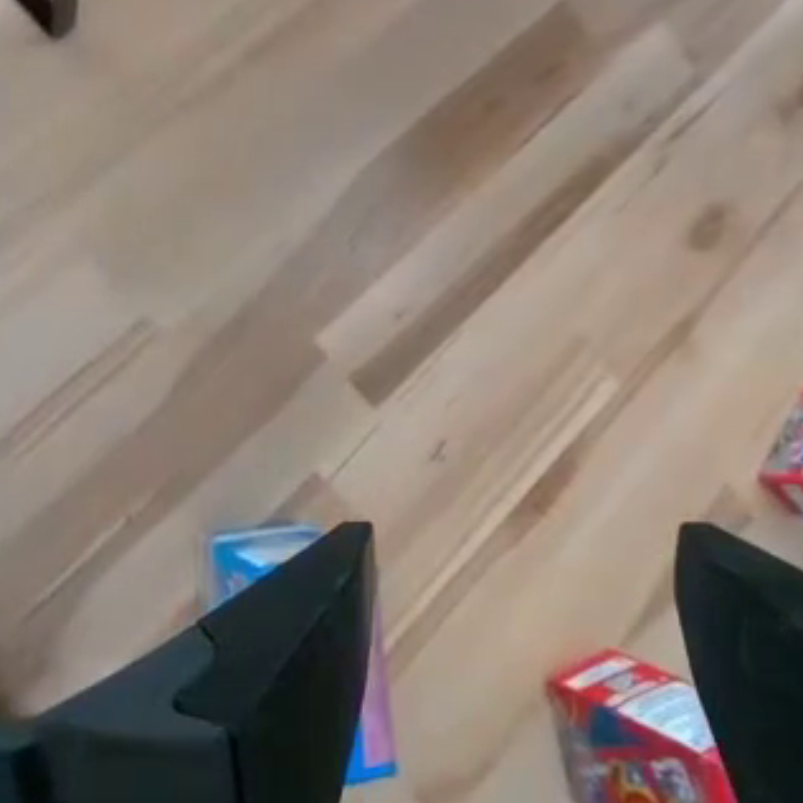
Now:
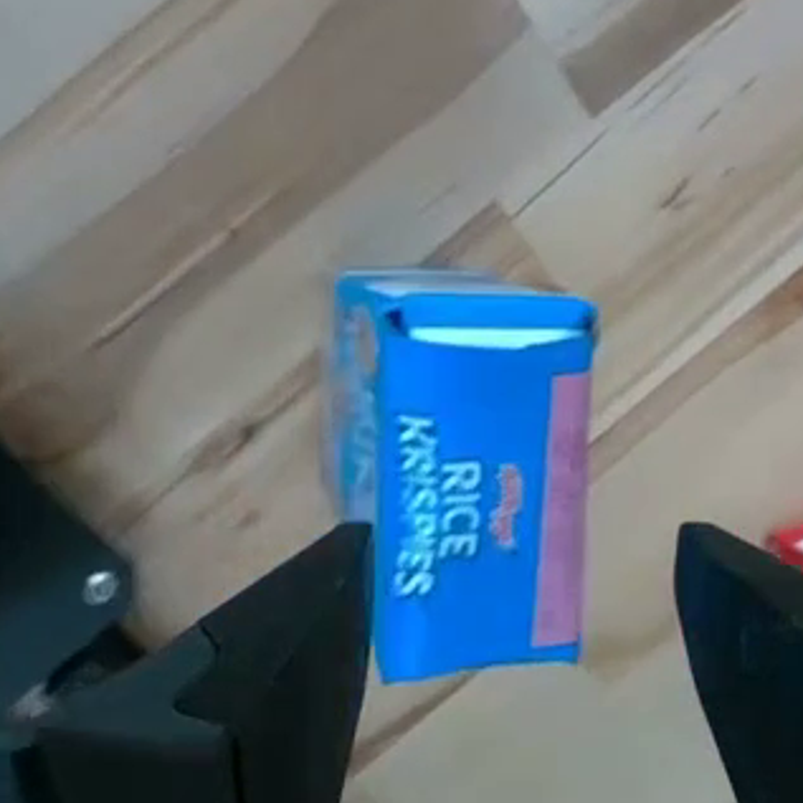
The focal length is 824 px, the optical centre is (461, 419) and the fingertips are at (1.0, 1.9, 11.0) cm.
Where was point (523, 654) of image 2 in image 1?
[361, 772]
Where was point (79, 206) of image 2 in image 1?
[20, 512]
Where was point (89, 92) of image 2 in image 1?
[29, 433]
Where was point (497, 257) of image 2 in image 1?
[321, 511]
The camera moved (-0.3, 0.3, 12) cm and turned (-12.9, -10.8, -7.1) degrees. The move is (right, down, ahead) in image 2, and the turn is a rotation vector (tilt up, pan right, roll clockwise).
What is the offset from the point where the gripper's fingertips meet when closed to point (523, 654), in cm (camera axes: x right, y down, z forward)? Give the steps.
In image 1: (361, 772)
Lens distortion: small
With the camera's turn undone = (361, 772) rotated by (12.9, 10.8, 7.1) degrees = (490, 562)
Shift in y = 562 - 654 = -92 px
Pixels from centre = 562 - 419 = 143 px
Depth = (focal length * move down - pixels from centre * move ahead) / shift = (824 * 0.3 - 143 * 12) / (-92) = (247.2 - 1716) / (-92) = -1468.8 / (-92) = 16.0 cm
Right of the camera = (x - centre x) * depth / focal length = (523 - 461) * 16.0 / 824 = 1.2 cm
Down from the camera = (y - centre y) * depth / focal length = (654 - 419) * 16.0 / 824 = 4.6 cm
Offset = (right, down, depth) - fingertips = (1.2, 4.6, 16.0) - (1.0, 1.9, 11.0) = (0.2, 2.7, 5.0) cm
If I closed now, would that point be between the fingertips? no
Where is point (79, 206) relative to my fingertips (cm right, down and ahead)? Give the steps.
In image 1: (20, 512)
Lens distortion: small
With the camera's turn undone = (20, 512) rotated by (12.9, 10.8, 7.1) degrees = (205, 283)
Shift in x = 205 - 79 = 126 px
Pixels from centre = 205 - 461 = -256 px
Depth = (focal length * move right - pixels from centre * move ahead) / shift = (824 * (-0.3) - (-256) * 12) / 126 = (-247.2 - (-3072)) / 126 = 2824.8 / 126 = 22.4 cm
Right of the camera ≈ -10.5 cm
Down from the camera ≈ -5.9 cm
Offset = (right, down, depth) - fingertips = (-10.5, -5.9, 22.4) - (1.0, 1.9, 11.0) = (-11.5, -7.8, 11.4) cm
If I closed now, would that point be between the fingertips? no
